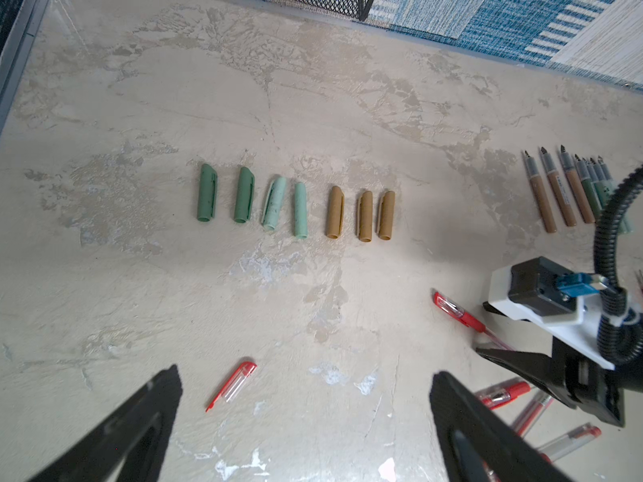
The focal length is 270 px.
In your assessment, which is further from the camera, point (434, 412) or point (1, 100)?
point (1, 100)

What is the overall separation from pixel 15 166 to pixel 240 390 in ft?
0.958

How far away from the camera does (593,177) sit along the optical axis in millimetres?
457

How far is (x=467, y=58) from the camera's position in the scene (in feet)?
1.542

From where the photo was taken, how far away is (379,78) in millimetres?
399

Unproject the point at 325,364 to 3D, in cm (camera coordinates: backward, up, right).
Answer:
(-27.1, -11.4, 0.3)

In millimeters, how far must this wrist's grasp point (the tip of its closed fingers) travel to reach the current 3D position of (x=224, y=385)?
180

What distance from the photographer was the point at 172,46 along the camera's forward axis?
317mm

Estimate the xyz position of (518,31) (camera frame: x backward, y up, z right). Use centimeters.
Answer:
(-49.3, 34.8, 34.8)

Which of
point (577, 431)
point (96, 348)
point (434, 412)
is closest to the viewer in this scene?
point (434, 412)

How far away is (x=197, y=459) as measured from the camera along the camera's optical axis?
222mm

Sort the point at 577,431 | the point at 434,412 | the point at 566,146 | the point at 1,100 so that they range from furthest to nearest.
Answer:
the point at 566,146 > the point at 577,431 > the point at 1,100 > the point at 434,412

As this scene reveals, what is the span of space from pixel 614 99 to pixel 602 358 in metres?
0.598

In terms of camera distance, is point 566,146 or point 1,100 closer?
point 1,100

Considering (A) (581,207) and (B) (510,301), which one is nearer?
(B) (510,301)

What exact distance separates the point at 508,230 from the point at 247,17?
45.5cm

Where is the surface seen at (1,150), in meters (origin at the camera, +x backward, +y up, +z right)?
(-0.237, 0.082, -0.309)

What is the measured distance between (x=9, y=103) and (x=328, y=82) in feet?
1.172

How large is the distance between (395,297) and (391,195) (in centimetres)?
11.3

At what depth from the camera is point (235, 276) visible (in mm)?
267

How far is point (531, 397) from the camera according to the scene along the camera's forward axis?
327 mm

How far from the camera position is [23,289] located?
0.215m

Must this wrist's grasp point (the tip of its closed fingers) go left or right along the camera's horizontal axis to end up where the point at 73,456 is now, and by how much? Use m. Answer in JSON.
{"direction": "left", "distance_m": 0.049}

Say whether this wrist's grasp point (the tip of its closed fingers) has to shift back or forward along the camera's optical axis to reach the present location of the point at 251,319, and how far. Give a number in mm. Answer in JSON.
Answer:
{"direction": "forward", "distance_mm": 166}

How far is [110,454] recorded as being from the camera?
6.3 cm

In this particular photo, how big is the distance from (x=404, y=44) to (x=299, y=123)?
246 mm

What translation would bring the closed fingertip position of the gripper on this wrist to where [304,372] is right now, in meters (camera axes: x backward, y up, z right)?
(-0.168, -0.070, -0.010)
